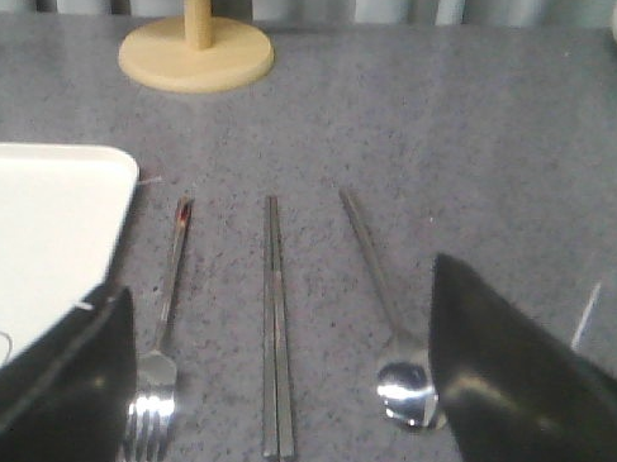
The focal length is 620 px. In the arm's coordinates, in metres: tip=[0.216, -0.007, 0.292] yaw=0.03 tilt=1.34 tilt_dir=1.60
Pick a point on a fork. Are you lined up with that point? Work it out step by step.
Fork: pixel (157, 375)
Going straight down, the gripper lands: below the image
Offset right in the image ≈ -0.066 m
Offset up in the image ≈ 0.116 m
Image right, in the arm's axes = (cos(yaw), sin(yaw)) = (cos(0.03), sin(0.03)) = (1.000, 0.030)
Image up, in the arm's axes = (-sin(yaw), cos(yaw)) = (-0.030, 1.000)
Move = offset right × image right + offset up × image up = -0.066 × (1.000, 0.030) + 0.116 × (-0.030, 1.000) = (-0.069, 0.114) m
New position = tip + move = (0.216, -0.007) + (-0.069, 0.114) = (0.147, 0.107) m
Distance to move = √((-0.069)² + 0.114²) = 0.133 m
Lined up (within 0.02 m)? 0.133 ≥ 0.02, so no
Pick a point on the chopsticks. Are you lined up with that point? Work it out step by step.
Chopsticks: pixel (275, 333)
Going straight down, the gripper lands: below the image
Offset right in the image ≈ -0.008 m
Offset up in the image ≈ 0.147 m
Image right, in the arm's axes = (cos(yaw), sin(yaw)) = (cos(0.03), sin(0.03)) = (1.000, 0.030)
Image up, in the arm's axes = (-sin(yaw), cos(yaw)) = (-0.030, 1.000)
Move = offset right × image right + offset up × image up = -0.008 × (1.000, 0.030) + 0.147 × (-0.030, 1.000) = (-0.012, 0.147) m
New position = tip + move = (0.216, -0.007) + (-0.012, 0.147) = (0.204, 0.140) m
Distance to move = √((-0.012)² + 0.147²) = 0.147 m
Lined up (within 0.02 m)? 0.147 ≥ 0.02, so no
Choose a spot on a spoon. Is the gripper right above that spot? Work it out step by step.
Spoon: pixel (385, 306)
Going straight down, the gripper lands: below the image
Offset right in the image ≈ 0.055 m
Offset up in the image ≈ 0.166 m
Image right, in the arm's axes = (cos(yaw), sin(yaw)) = (cos(0.03), sin(0.03)) = (1.000, 0.030)
Image up, in the arm's axes = (-sin(yaw), cos(yaw)) = (-0.030, 1.000)
Move = offset right × image right + offset up × image up = 0.055 × (1.000, 0.030) + 0.166 × (-0.030, 1.000) = (0.050, 0.168) m
New position = tip + move = (0.216, -0.007) + (0.050, 0.168) = (0.266, 0.161) m
Distance to move = √(0.050² + 0.168²) = 0.175 m
Lined up (within 0.02 m)? 0.175 ≥ 0.02, so no
